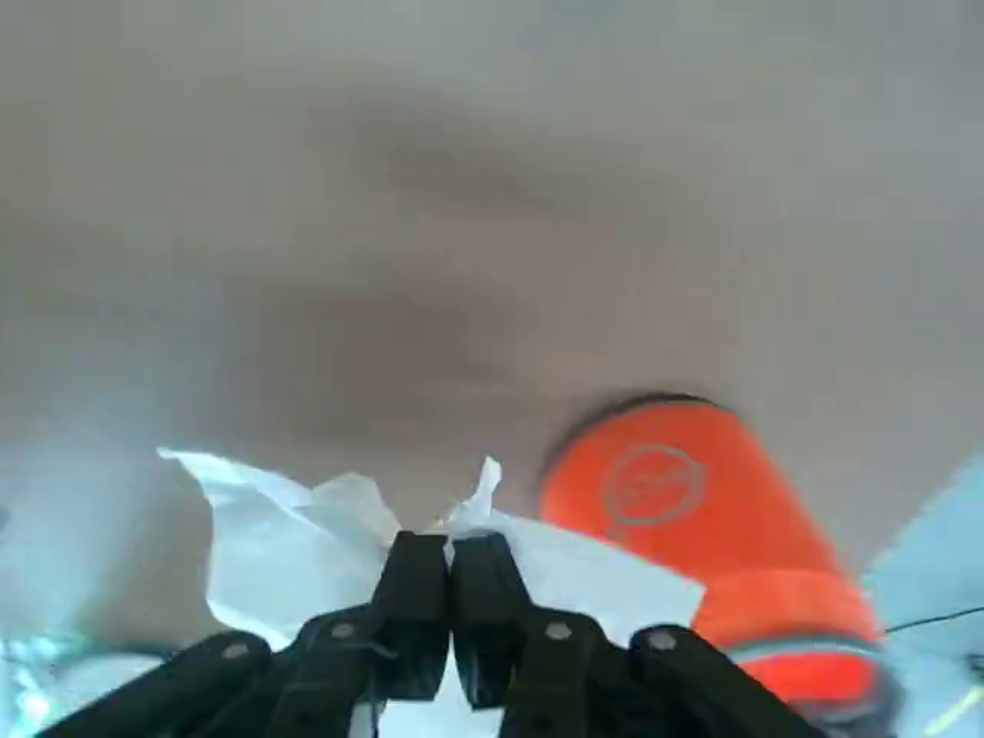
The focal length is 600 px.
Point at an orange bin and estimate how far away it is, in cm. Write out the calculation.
Position in the image: (664, 477)
Edge pixels: (583, 425), (877, 645)
Span in pixels = √((877 − 583)² + (645 − 425)²) = 367 px
True span ≈ 22.5 cm
Distance from the camera = focal length × true span / span in pixels = 600 × 22.5 / 367 = 36.8 cm
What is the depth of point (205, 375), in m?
0.41
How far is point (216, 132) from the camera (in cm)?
32.9
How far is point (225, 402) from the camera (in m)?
0.42
